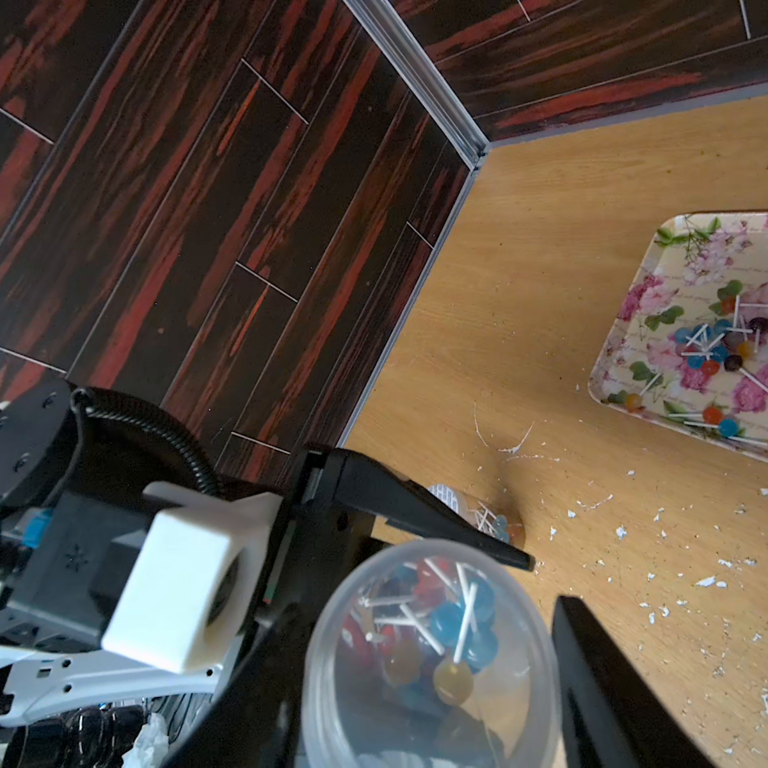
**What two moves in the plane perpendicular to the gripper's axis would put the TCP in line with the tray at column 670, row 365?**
241 mm to the right, 88 mm down

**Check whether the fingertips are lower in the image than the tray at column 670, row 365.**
yes

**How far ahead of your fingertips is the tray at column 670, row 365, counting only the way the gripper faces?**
323 mm

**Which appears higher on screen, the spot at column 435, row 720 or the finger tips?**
the finger tips

